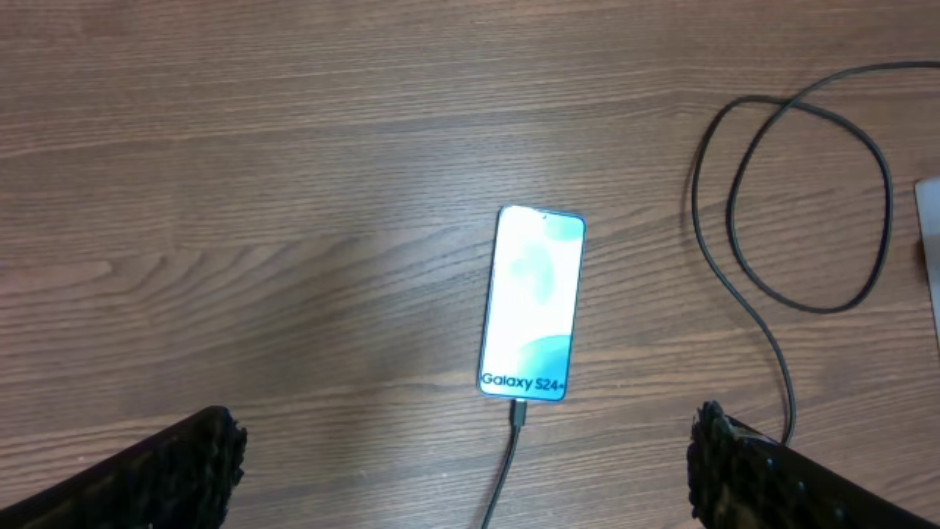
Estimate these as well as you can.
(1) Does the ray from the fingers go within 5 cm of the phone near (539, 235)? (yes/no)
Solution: No.
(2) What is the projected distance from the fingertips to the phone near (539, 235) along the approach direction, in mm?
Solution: 301 mm.
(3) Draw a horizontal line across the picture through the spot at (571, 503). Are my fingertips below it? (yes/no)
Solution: No.
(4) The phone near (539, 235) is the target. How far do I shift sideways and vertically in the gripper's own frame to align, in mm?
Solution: Right: 57 mm, down: 82 mm.
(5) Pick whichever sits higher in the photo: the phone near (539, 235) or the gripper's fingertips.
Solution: The phone near (539, 235).
